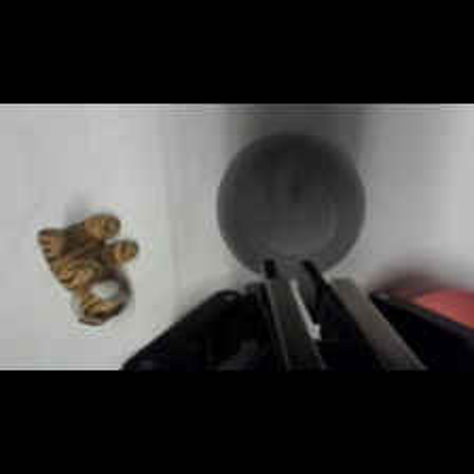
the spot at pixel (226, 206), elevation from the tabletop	5 cm
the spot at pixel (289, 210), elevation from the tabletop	6 cm
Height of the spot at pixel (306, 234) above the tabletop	6 cm
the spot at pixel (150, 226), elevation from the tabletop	0 cm
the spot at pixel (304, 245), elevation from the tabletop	6 cm
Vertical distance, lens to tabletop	31 cm
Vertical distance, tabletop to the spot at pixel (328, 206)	6 cm
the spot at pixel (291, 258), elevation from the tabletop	6 cm
